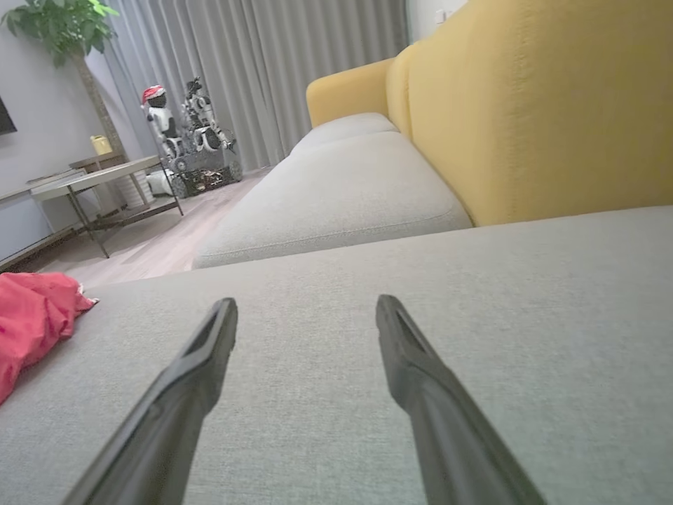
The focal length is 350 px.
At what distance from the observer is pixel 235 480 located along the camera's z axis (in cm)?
18.2

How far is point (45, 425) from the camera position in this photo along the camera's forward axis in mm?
244

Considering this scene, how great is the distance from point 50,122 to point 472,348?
3.685 metres

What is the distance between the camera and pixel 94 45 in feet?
8.931

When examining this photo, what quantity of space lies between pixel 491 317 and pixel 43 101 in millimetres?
3717

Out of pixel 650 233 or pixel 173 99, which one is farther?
pixel 173 99

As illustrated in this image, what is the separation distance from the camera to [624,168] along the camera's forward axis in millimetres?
496

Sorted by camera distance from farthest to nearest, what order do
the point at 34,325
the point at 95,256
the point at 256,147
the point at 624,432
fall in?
the point at 256,147, the point at 95,256, the point at 34,325, the point at 624,432

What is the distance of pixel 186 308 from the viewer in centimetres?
37.1

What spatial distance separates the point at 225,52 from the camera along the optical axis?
3.435 metres

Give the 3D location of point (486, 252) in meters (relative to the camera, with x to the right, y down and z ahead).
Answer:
(0.151, 0.000, 0.367)

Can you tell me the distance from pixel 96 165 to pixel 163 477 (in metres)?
3.292

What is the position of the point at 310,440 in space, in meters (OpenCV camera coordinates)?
(-0.015, 0.112, 0.196)

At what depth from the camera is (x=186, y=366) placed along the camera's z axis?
7.7cm

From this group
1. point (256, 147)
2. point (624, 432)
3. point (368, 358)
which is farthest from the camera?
point (256, 147)

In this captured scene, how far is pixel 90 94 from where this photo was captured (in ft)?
9.683

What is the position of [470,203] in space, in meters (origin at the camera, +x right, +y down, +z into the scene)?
(0.246, -0.089, 0.674)

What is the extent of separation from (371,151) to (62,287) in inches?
36.11

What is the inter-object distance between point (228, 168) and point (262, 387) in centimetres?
337.2

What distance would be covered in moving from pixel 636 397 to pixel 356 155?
98.0cm

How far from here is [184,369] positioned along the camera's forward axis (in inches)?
2.97
